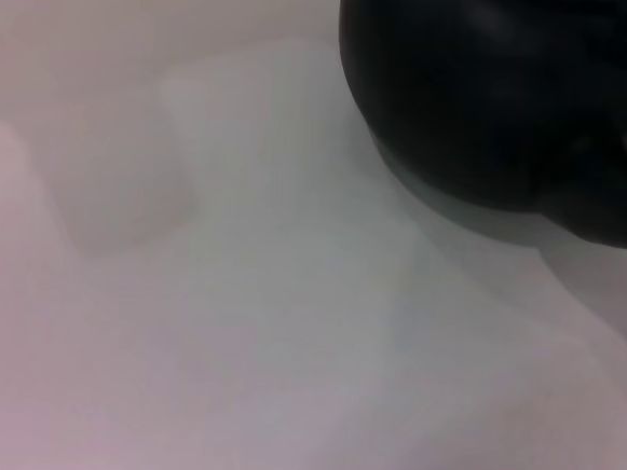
| the spot at (214,420) vs the spot at (290,37) nearer | the spot at (214,420) |
| sensor-to-spot at (546,267) distance | 22.3cm |
| the spot at (204,82) depth | 25.5cm |
| line length the spot at (204,82) to the spot at (546,267) | 14.4cm |
